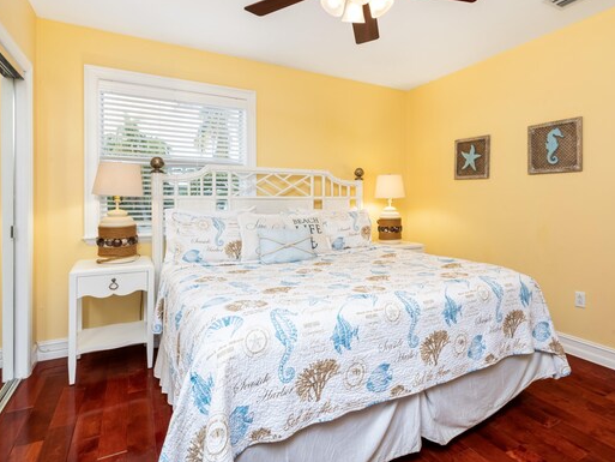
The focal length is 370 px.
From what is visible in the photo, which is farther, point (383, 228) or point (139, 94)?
point (383, 228)

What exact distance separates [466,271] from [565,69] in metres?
1.95

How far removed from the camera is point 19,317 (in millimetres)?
2566

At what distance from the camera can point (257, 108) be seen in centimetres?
353

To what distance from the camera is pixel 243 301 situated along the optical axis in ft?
5.19

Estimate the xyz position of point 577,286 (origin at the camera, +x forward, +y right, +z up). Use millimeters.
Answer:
(2753, 2086, -425)

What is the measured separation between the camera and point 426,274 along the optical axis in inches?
82.2

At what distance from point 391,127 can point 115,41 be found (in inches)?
111

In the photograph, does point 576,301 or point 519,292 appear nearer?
point 519,292

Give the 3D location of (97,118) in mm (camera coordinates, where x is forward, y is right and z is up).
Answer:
(2961, -1598, 868)

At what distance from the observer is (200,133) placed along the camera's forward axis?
332cm

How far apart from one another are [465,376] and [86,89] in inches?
127

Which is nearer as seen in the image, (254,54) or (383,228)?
(254,54)

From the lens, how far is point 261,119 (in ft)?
11.7

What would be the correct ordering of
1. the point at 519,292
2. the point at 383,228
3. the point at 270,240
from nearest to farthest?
1. the point at 519,292
2. the point at 270,240
3. the point at 383,228

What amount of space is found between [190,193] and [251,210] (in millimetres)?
525

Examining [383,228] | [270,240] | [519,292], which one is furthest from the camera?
[383,228]

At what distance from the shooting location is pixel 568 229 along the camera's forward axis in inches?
110

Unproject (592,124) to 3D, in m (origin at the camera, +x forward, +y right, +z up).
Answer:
(2.59, 2.11, 0.79)

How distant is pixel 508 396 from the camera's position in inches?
78.4

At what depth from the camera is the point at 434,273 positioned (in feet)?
6.93

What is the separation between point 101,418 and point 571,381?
2.86 m

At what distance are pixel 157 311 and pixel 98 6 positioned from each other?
6.93 ft
